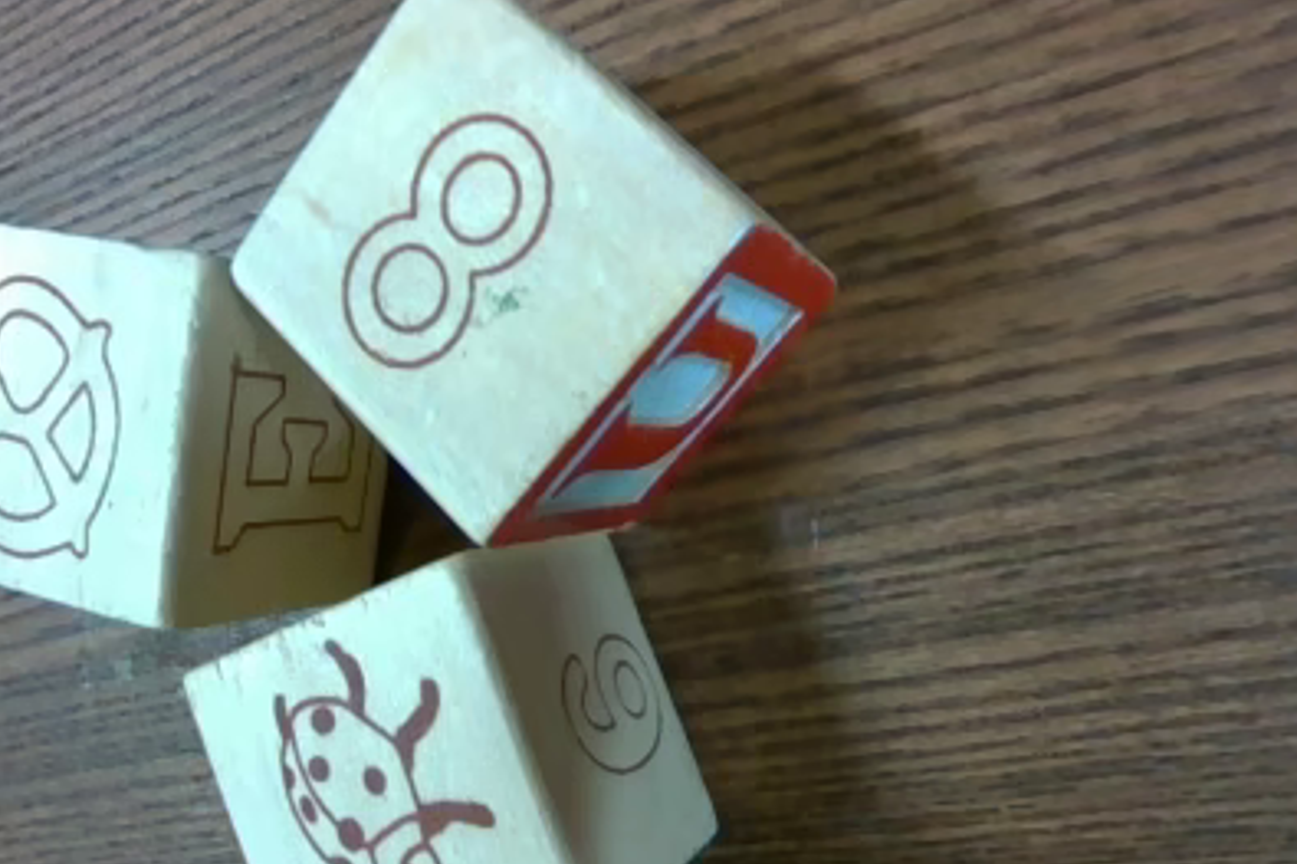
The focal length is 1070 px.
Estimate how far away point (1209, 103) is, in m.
0.083
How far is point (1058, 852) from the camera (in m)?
0.092
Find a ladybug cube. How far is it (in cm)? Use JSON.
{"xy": [464, 793], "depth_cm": 7.7}
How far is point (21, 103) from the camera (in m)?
0.126
